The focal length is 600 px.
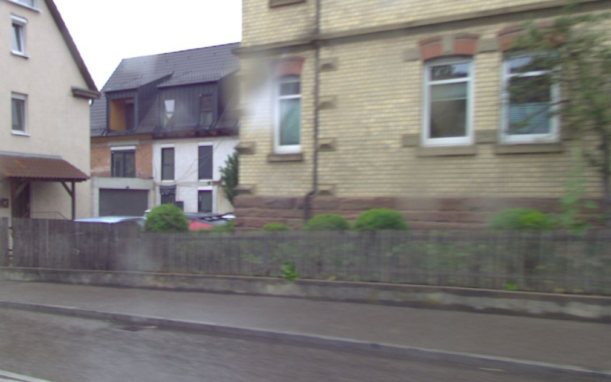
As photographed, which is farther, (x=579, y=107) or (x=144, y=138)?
(x=144, y=138)

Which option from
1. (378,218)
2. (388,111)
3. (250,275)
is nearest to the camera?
(378,218)

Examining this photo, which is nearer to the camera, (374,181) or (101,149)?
(374,181)

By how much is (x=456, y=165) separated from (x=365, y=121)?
5.79 ft

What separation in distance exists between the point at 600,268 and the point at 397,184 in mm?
3873

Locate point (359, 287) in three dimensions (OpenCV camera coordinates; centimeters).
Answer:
(78, 141, 932)

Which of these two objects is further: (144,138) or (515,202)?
(144,138)

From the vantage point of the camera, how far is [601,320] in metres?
7.72

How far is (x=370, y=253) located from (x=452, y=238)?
123 cm

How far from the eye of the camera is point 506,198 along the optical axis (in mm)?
10548

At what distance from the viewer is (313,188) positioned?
11961 millimetres

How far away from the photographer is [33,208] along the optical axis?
22.2 m

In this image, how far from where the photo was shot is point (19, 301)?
10.7m

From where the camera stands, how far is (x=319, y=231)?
409 inches

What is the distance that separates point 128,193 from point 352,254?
2658cm

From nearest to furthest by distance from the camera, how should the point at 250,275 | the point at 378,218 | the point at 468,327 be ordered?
the point at 468,327 → the point at 378,218 → the point at 250,275

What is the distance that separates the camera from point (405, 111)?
443 inches

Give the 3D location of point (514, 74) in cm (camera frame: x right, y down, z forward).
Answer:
(315, -173, 1019)

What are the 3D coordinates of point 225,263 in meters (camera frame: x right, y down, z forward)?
(-1.45, 1.27, 10.78)

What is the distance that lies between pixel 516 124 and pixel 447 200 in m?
1.60

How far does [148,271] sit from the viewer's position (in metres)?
11.6

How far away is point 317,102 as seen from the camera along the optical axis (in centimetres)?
1183

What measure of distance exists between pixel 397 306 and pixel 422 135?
3.42 meters
